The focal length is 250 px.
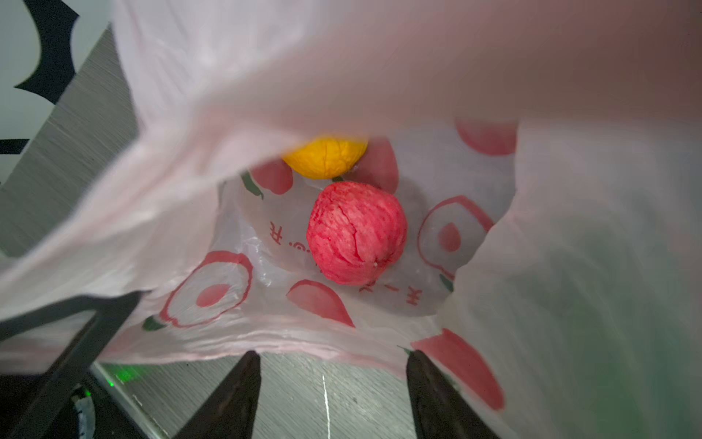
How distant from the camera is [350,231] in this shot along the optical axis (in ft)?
0.495

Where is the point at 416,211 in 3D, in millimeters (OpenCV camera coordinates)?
(62, -7, 197)

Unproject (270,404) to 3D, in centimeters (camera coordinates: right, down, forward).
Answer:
(-5.8, 14.4, 20.8)

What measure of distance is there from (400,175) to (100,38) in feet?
1.291

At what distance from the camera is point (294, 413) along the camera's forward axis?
20.3 centimetres

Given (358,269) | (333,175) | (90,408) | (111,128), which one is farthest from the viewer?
(111,128)

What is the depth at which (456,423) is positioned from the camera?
61mm

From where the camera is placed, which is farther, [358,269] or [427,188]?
[427,188]

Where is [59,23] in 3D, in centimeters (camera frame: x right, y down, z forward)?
(-34.1, -22.5, 29.9)

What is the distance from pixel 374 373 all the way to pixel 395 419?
1.38 inches

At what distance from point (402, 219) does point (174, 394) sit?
250mm

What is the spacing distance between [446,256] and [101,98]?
0.407 meters

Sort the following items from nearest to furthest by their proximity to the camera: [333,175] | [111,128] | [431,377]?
[431,377] < [333,175] < [111,128]

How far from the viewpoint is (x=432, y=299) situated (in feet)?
0.618

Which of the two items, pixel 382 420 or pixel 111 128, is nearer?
pixel 382 420

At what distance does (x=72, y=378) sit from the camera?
0.099 metres

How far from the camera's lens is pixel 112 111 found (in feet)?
0.924

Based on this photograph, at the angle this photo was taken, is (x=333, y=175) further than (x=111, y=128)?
No

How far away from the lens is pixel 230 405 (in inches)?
2.69

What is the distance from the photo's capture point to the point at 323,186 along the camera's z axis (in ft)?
0.647

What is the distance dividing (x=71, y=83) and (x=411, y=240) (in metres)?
0.432

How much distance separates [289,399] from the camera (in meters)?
0.206
